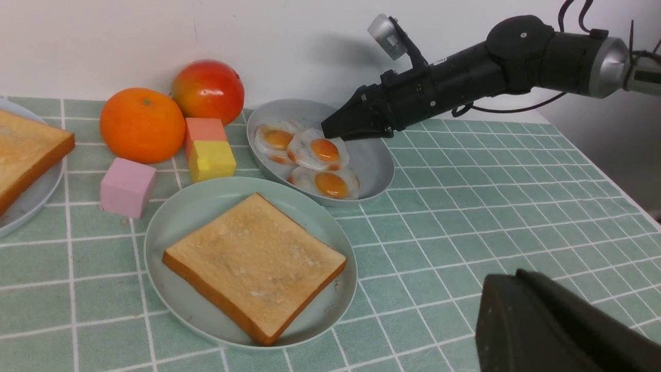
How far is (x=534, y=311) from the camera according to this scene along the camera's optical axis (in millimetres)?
96

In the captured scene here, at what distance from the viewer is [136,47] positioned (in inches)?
19.00

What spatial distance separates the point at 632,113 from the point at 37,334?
1.155 m

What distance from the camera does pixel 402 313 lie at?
476 mm

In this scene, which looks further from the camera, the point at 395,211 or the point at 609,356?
the point at 395,211

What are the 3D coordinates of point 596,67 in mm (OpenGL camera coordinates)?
(234, 111, -417)

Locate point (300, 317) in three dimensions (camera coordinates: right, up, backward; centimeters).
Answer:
(-2.9, -10.6, -39.5)

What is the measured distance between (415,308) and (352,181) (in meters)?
0.162

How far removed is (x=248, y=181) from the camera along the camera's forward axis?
46.5 centimetres

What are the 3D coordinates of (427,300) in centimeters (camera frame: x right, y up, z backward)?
(10.0, -11.7, -50.2)

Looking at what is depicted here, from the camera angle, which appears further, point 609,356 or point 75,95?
point 75,95

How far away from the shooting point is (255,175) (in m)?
0.508

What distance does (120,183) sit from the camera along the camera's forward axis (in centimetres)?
39.3

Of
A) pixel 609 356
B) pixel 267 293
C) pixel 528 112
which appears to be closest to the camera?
pixel 609 356

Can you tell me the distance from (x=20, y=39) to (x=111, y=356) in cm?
30.7

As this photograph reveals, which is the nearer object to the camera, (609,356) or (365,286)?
(609,356)

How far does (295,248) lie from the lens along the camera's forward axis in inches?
16.36

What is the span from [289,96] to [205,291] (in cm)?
31.9

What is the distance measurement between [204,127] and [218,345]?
0.719ft

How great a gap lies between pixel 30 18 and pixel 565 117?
2.998ft

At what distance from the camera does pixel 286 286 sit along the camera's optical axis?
1.258ft

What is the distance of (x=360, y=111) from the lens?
0.516 metres

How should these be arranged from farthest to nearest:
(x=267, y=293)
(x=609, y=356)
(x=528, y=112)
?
(x=528, y=112)
(x=267, y=293)
(x=609, y=356)
